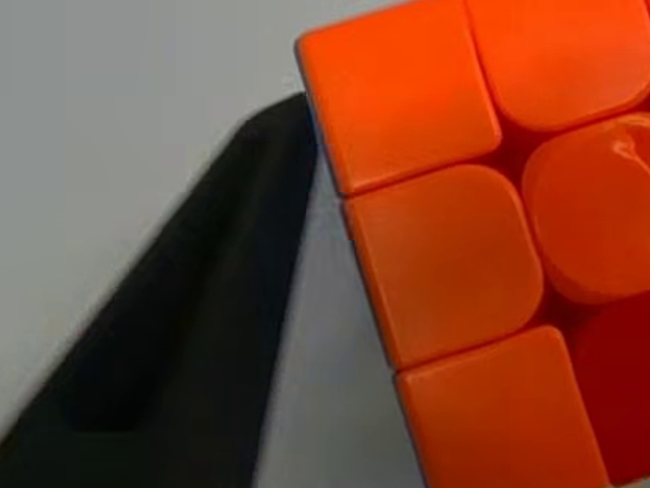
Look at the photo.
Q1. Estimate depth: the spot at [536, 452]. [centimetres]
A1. That's 9.9cm.

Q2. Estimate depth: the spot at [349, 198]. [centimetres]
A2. That's 10.3cm.

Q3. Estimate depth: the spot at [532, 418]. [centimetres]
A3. That's 9.9cm.

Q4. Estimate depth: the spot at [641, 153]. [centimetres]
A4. That's 9.7cm.

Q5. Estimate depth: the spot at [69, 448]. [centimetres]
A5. That's 8.0cm.

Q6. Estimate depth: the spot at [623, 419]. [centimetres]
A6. That's 9.7cm.

